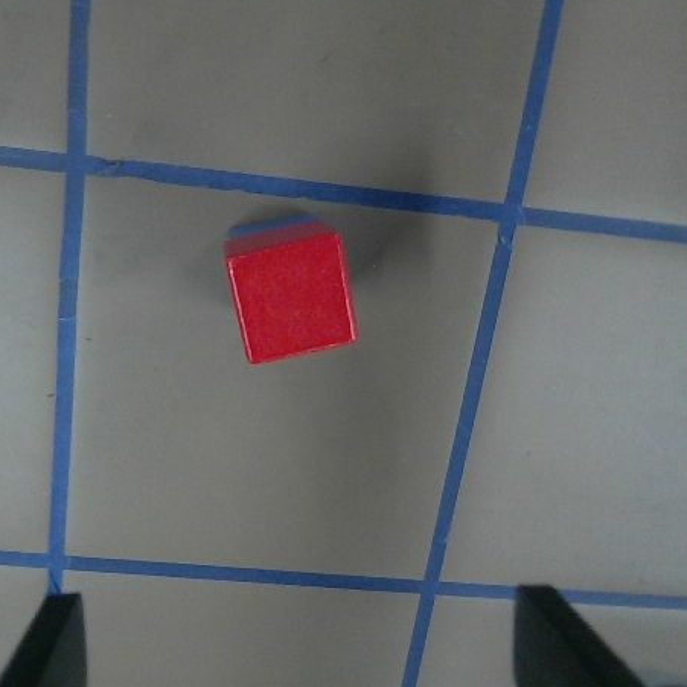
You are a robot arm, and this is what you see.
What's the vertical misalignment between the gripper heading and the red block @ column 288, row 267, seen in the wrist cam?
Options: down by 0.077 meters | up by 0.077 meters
up by 0.077 meters
